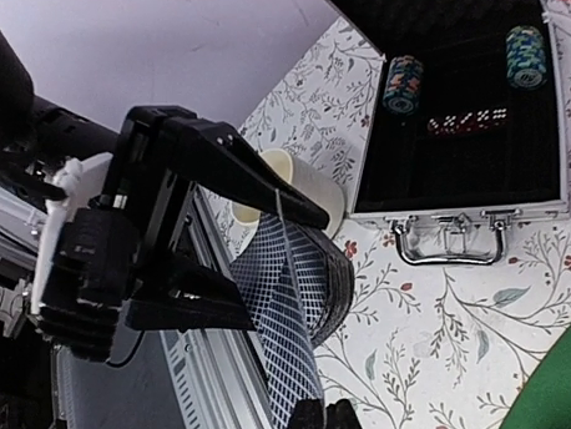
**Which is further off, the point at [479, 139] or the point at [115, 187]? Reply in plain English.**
The point at [479, 139] is further away.

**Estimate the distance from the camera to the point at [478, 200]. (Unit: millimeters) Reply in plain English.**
Approximately 319 mm.

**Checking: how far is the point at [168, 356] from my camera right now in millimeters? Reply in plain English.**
Around 568 mm.

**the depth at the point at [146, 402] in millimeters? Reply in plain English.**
The camera is 565 mm from the point at [146, 402].

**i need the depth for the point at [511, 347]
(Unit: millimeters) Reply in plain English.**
The depth is 282 mm.

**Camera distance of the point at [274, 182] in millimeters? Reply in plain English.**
The point at [274, 182] sits about 212 mm away.

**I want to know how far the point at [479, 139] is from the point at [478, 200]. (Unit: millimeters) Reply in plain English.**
About 79 mm, straight-line.

